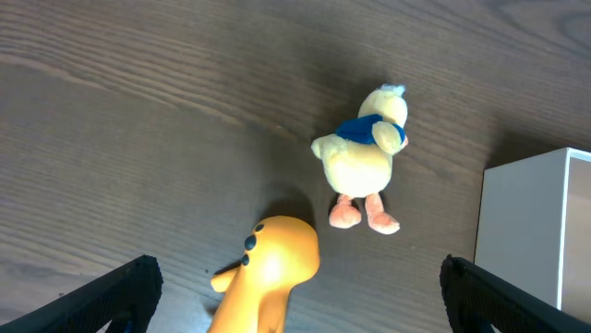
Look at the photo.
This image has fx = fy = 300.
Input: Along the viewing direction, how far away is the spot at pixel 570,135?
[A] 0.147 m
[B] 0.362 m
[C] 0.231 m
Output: [B] 0.362 m
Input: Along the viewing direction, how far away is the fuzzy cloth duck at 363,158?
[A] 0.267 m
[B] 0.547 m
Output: [A] 0.267 m
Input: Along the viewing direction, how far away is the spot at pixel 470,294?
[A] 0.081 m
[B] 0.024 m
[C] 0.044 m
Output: [A] 0.081 m
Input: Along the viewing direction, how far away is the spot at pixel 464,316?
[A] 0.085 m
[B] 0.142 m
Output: [A] 0.085 m
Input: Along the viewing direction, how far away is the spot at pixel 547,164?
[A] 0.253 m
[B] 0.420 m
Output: [A] 0.253 m
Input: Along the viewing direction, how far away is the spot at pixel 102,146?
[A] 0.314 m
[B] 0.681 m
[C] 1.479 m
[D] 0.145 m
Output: [A] 0.314 m
